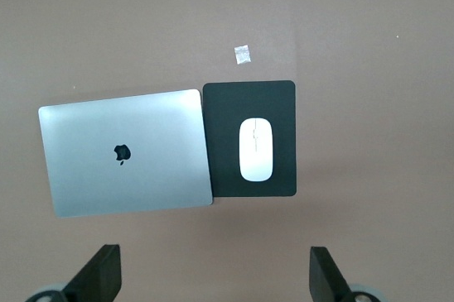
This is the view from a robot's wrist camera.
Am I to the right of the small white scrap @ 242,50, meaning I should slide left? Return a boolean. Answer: false
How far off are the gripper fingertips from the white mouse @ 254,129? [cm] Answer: ~40.8 cm
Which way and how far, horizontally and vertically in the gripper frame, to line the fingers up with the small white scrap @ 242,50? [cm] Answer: 2.0 cm right, 16.9 cm up
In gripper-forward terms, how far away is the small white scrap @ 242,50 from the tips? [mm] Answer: ~411 mm
